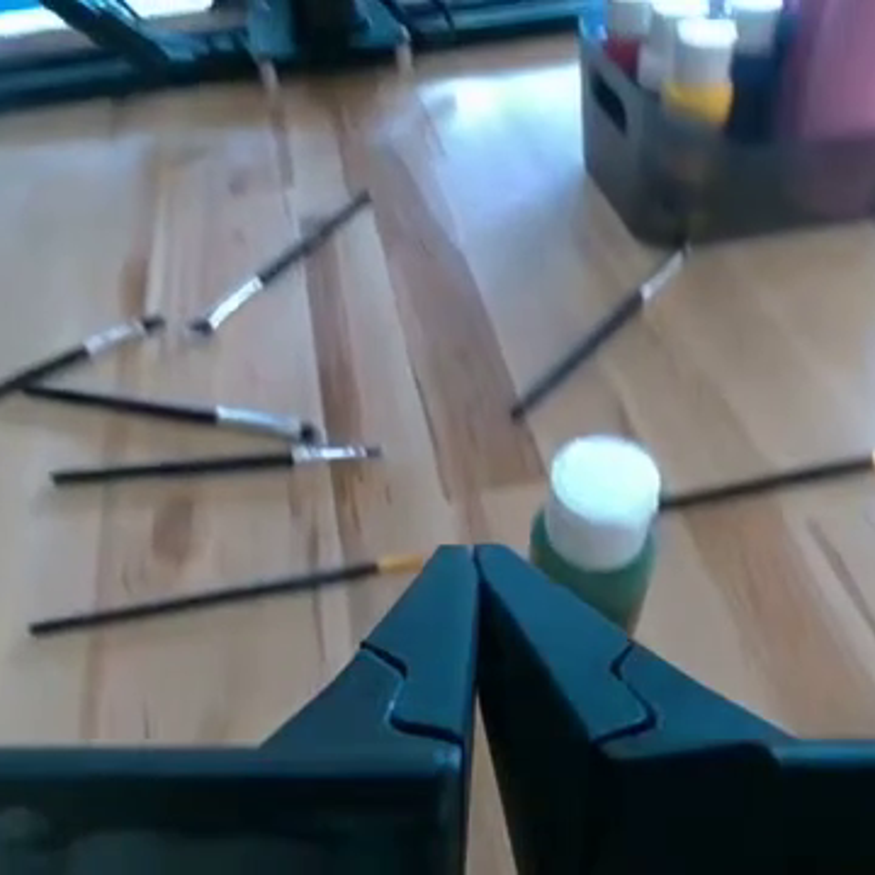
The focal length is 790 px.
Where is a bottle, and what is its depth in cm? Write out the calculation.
Location: (591, 538)
Edge pixels: (542, 510), (652, 542)
Size in pixels = sqrt((652 - 542)^2 + (542 - 510)^2) = 115 px
Physical size: about 2.7 cm
Distance from the camera = focal length * physical size / size in pixels = 790 * 2.7 / 115 = 18.5 cm
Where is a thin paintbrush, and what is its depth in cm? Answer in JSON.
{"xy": [358, 569], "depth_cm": 29.7}
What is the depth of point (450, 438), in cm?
34.2
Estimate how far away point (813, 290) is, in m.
0.394
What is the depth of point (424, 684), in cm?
6.6
